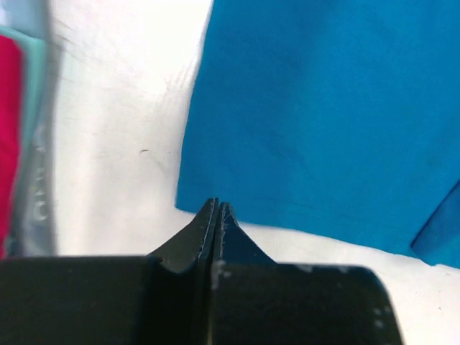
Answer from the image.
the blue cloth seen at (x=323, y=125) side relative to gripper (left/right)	right
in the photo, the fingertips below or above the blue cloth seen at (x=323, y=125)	below
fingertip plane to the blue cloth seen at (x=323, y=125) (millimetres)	47
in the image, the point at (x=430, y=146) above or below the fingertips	above
